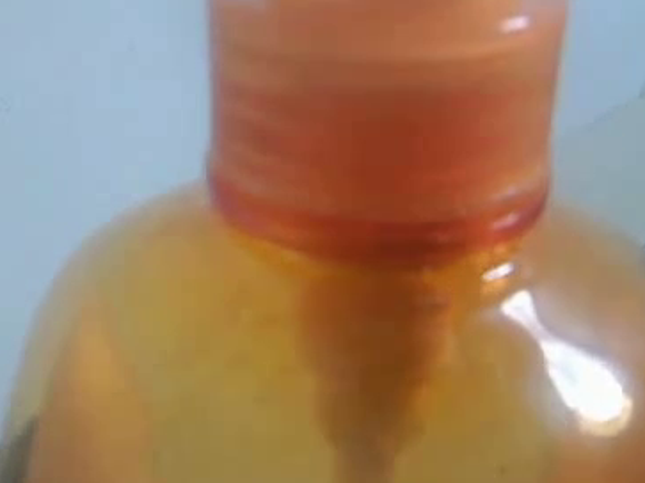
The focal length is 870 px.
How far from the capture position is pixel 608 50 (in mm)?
483

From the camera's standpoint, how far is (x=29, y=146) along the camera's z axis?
39.4 cm

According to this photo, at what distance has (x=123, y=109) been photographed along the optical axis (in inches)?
15.72

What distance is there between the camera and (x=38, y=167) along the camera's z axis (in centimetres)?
39.8

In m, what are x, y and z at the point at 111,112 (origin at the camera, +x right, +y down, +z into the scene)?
(-0.095, -0.058, 0.398)

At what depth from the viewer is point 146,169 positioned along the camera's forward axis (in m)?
0.414

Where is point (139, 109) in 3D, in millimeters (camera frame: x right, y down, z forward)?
(-83, -60, 402)

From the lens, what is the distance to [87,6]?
378mm

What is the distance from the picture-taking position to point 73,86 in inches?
15.32

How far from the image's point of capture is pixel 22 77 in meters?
0.382

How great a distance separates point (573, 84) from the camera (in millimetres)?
485
